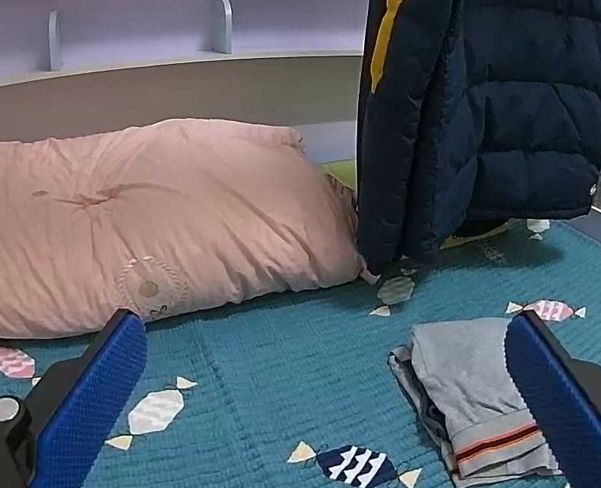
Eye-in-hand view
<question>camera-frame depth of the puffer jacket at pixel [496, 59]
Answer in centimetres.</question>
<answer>51.4 cm</answer>
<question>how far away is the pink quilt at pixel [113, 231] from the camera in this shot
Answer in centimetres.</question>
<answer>55.9 cm</answer>
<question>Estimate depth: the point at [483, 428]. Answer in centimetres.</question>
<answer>41.5 cm</answer>
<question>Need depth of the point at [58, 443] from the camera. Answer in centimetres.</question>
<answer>7.1 cm</answer>
